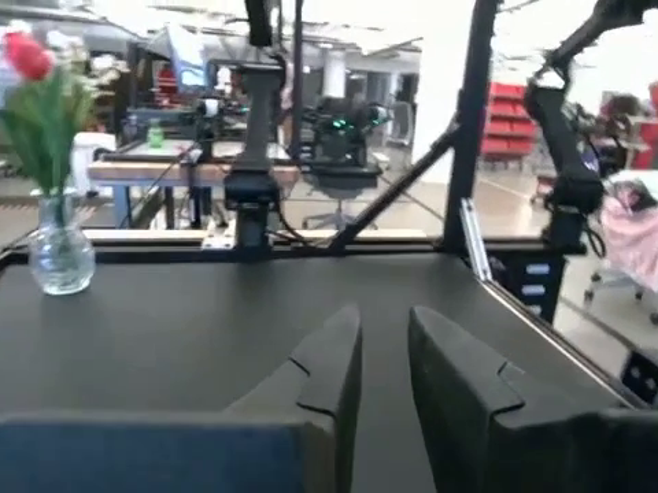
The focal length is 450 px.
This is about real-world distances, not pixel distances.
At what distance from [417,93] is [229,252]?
4.055 m

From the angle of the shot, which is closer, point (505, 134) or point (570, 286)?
point (570, 286)

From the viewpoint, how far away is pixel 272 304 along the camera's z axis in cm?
58.4

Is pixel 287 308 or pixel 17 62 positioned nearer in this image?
pixel 17 62

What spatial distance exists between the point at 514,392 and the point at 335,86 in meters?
4.309

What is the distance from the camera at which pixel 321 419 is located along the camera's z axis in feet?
0.183

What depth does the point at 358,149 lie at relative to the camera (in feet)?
7.173

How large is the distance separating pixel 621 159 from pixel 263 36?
428.5cm

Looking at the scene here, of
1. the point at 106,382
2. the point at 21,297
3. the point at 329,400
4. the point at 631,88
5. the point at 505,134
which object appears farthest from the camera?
the point at 505,134

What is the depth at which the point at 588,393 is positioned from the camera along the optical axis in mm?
424

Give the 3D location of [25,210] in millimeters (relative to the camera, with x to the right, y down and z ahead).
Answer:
(-2571, -307, 3849)

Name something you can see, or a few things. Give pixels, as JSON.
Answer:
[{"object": "clear glass vase", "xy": [61, 256]}]

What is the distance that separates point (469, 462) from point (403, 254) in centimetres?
73.3

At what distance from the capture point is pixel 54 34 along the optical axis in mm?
504

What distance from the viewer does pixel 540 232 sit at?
0.893 m

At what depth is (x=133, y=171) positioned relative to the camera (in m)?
1.662

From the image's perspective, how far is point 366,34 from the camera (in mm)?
4127

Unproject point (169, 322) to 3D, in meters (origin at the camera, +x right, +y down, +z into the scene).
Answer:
(-0.188, 0.090, 0.532)
